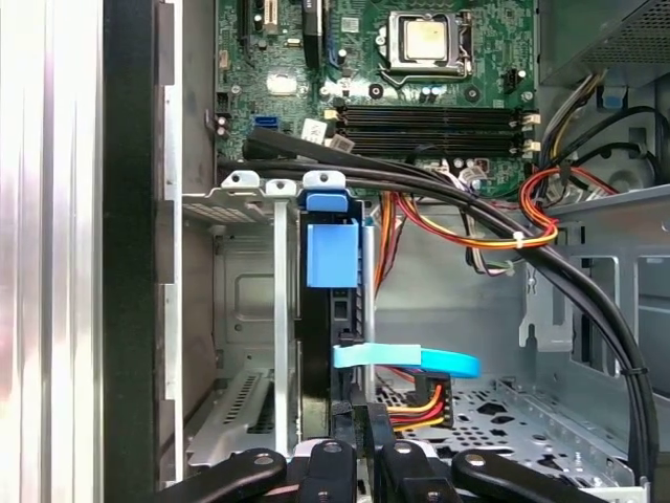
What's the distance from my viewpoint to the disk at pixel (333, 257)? approx. 170 millimeters
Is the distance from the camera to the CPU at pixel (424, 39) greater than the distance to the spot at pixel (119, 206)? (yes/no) yes
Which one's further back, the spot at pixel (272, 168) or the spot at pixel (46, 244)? the spot at pixel (46, 244)
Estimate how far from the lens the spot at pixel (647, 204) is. approx. 213 millimeters
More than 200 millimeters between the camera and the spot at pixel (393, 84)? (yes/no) yes
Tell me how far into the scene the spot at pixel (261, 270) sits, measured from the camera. approx. 321 millimeters
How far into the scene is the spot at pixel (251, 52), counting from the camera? approx. 308 millimeters
